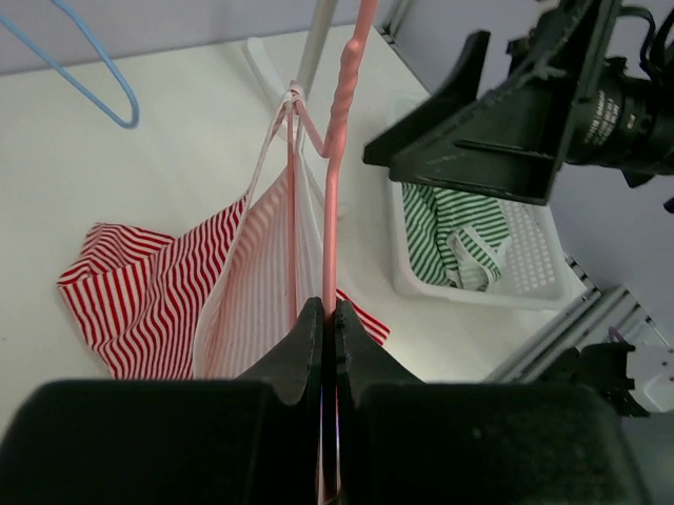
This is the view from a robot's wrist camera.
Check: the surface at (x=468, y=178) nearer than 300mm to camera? yes
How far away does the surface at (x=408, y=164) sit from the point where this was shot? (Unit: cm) 21.1
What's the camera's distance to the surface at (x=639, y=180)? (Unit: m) 0.285
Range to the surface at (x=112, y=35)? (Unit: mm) 596
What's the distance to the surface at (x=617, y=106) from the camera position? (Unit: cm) 23.6
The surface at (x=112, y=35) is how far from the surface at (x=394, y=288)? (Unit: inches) 22.0
